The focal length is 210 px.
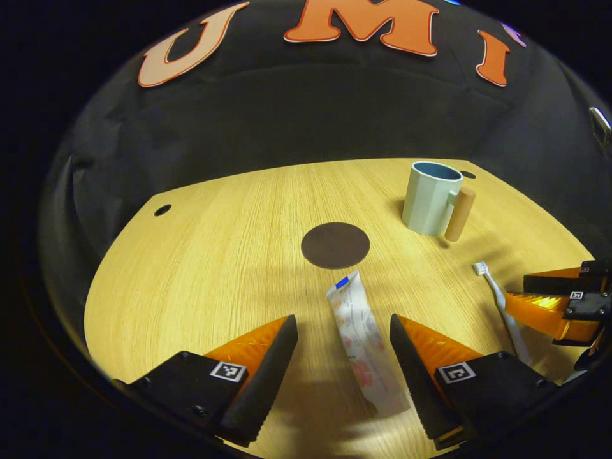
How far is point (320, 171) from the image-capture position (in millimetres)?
468

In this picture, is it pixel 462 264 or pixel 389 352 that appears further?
pixel 462 264

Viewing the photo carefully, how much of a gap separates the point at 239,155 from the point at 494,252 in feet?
1.997

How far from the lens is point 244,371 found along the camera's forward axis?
70 mm

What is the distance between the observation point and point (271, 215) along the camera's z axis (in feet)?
1.085

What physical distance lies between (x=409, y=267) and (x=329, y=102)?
1.508 ft

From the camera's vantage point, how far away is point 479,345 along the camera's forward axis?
111mm

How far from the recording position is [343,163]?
503 millimetres

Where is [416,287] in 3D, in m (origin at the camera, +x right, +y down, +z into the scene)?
(0.116, 0.071, 0.186)

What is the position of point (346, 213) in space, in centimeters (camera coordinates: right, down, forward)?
(6.2, -2.8, 31.1)

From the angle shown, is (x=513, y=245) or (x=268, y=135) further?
(x=268, y=135)

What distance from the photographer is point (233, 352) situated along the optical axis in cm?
9.2

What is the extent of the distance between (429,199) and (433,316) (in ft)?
0.508

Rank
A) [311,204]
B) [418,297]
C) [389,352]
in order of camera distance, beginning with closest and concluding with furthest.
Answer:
[389,352] < [418,297] < [311,204]

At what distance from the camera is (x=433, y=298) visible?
17.1 cm

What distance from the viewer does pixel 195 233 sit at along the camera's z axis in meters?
0.316

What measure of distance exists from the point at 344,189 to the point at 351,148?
22.8 centimetres

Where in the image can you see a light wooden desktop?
(204, 268)
